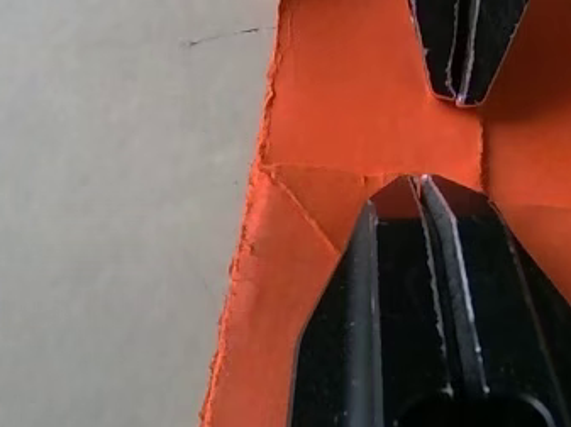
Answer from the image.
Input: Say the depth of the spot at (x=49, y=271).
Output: 10.9 cm
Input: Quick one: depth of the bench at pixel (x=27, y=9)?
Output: 13.1 cm
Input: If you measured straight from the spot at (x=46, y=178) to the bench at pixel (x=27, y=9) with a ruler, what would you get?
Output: 3.8 cm
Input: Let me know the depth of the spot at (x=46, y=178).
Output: 11.6 cm
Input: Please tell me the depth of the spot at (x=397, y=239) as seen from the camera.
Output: 7.5 cm
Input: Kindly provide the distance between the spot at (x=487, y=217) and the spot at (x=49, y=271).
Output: 6.8 cm
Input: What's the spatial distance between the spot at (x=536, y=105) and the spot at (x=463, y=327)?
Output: 5.6 cm
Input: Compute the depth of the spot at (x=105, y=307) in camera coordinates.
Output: 10.5 cm
